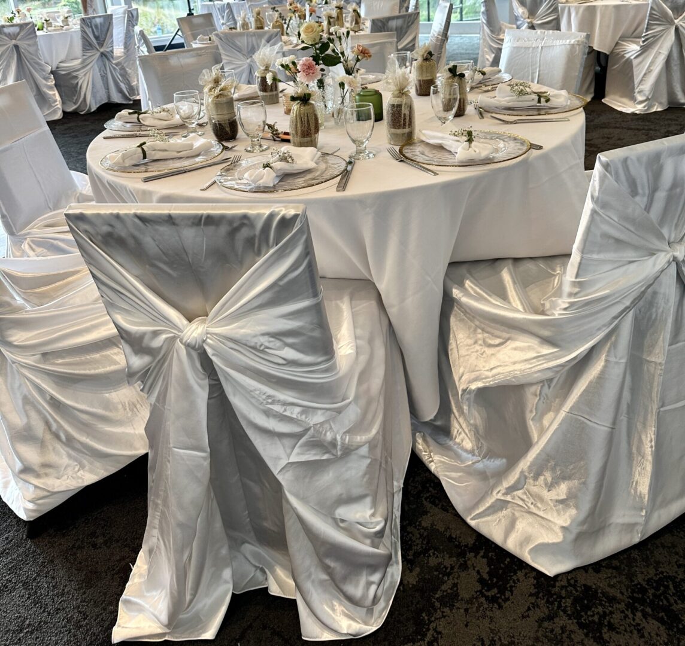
Operator: What's the depth of the surface at (x=384, y=191) in this frame (m)? Tell me briefly.
Robot: 2.13 m, roughly.
Operator: Depth of the wine glass @ (x=360, y=128) from the viewer (m)? Tell me briefly.
Robot: Roughly 2.30 m.
Operator: How far is the white satin chair cover @ (x=255, y=417) from where the picture was taken (m)? Answer in a sentence.
Robot: It's 1.97 m away.
